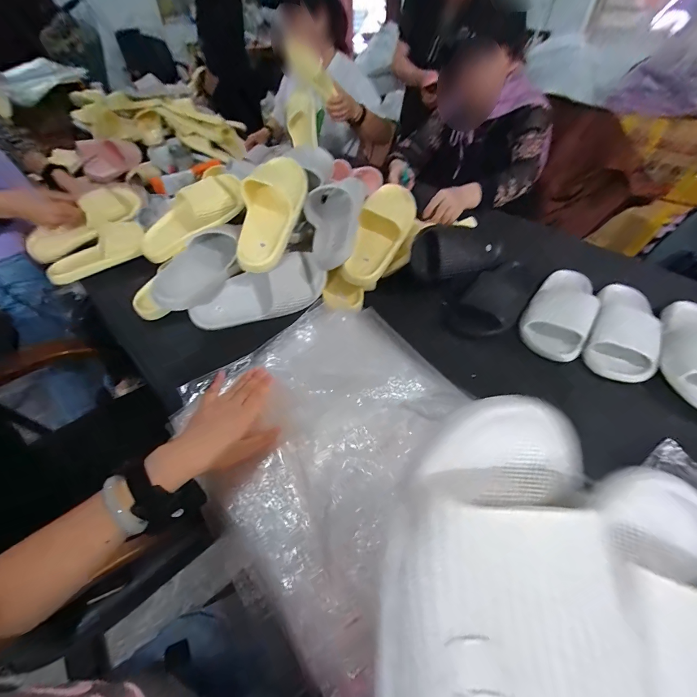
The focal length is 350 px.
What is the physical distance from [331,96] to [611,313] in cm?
109.6

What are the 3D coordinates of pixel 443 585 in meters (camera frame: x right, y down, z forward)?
(0.044, 0.109, 0.160)

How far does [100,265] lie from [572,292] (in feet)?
3.216

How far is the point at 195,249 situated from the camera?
0.666 meters

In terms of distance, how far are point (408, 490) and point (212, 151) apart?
5.646ft

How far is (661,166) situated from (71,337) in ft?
8.465

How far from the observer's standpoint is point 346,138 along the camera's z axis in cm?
151.3

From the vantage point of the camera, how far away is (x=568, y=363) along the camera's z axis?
60.9 cm

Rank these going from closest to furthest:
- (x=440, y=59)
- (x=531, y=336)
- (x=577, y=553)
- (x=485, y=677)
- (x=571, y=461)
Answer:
1. (x=485, y=677)
2. (x=577, y=553)
3. (x=571, y=461)
4. (x=531, y=336)
5. (x=440, y=59)

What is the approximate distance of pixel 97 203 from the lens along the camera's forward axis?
2.883 ft

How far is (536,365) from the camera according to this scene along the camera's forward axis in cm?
63.1

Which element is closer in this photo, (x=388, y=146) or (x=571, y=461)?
(x=571, y=461)

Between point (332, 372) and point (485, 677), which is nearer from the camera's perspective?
point (485, 677)

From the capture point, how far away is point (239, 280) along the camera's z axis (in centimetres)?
65.9

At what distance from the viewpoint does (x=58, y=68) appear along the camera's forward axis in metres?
1.734

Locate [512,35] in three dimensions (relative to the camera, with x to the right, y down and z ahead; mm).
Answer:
(434, -825, 915)

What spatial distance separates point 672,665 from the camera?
0.536 feet

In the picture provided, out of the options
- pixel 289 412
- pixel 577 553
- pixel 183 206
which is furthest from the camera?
pixel 183 206

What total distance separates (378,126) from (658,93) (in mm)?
1407

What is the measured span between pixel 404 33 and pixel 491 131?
64.8 centimetres

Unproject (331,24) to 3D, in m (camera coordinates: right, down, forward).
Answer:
(-0.078, -1.463, 1.567)

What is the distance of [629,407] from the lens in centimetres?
55.0

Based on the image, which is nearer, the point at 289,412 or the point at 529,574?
the point at 529,574
